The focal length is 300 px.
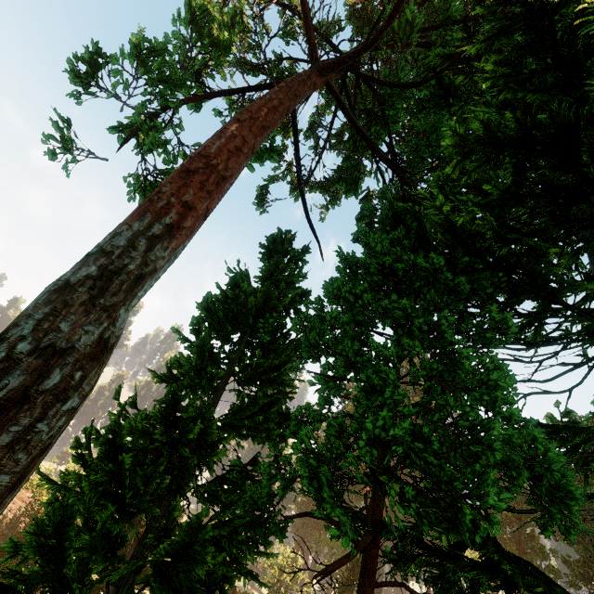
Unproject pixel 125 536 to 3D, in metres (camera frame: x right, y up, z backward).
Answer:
(-5.56, -7.79, -9.65)

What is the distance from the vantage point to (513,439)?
24.5 ft

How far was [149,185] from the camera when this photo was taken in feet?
45.3

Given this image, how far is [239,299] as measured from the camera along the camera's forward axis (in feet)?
36.4

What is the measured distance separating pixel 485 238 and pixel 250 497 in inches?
468

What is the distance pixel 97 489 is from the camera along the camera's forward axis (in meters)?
7.45

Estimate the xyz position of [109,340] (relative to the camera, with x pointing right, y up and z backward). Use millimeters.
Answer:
(-2725, -629, -4328)

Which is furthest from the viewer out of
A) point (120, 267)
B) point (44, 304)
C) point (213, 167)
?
point (213, 167)

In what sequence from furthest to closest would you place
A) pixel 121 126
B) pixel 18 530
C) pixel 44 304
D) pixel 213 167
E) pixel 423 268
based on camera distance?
pixel 18 530 > pixel 121 126 > pixel 423 268 > pixel 213 167 > pixel 44 304

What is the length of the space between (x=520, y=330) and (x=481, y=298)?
8.04 feet

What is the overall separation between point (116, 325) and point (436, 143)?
18.8 metres

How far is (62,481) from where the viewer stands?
9242 mm

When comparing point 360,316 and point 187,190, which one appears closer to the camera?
point 187,190

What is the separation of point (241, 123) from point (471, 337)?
405 inches

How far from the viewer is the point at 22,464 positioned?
330 cm

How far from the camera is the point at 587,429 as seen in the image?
41.3 ft

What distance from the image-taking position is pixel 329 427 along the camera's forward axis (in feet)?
30.8

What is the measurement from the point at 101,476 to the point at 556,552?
6720cm

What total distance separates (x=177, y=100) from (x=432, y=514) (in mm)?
15926

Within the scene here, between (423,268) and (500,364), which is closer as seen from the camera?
(500,364)

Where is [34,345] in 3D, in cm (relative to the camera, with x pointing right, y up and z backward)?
(-315, -59, -357)

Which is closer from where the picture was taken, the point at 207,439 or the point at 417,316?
the point at 207,439

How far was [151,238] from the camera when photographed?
5297mm
